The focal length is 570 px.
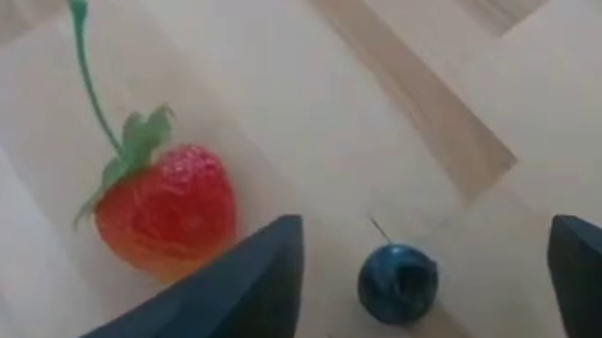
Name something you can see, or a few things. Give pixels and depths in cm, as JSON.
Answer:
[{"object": "dark blueberry", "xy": [395, 284], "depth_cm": 10.5}, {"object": "red strawberry", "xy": [164, 205], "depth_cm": 10.9}]

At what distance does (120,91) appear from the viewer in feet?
0.448

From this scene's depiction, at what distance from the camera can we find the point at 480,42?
0.132 m

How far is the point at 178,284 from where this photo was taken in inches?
3.09

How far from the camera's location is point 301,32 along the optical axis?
13.8 centimetres

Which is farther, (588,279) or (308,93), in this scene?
(308,93)

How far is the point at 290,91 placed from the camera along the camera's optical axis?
132 mm

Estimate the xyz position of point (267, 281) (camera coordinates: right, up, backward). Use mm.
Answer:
(-4, -16, -82)

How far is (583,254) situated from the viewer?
0.087 metres

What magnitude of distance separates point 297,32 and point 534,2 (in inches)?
2.36

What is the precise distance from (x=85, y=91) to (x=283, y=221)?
0.210ft

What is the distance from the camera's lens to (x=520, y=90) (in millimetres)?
127

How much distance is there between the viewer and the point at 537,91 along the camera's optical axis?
0.126m

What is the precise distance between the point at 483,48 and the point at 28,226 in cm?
10.8

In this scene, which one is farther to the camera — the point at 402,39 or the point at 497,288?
the point at 402,39

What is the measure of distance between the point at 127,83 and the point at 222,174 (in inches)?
1.50

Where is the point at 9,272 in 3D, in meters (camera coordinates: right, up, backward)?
(-0.058, -0.021, -0.124)
